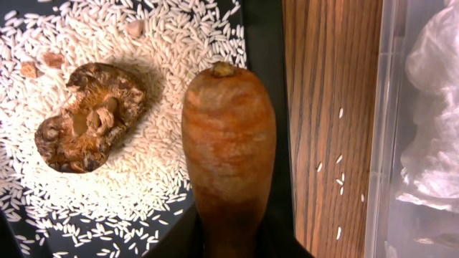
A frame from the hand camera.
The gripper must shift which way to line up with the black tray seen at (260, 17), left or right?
right

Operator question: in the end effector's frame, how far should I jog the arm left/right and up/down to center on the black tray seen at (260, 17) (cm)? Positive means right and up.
1.8, 7.1

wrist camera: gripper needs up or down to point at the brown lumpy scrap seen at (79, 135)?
up

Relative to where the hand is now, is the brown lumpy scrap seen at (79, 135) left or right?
left

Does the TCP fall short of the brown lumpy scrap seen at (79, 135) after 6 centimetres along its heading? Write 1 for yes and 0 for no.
0

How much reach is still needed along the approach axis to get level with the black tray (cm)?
7.8

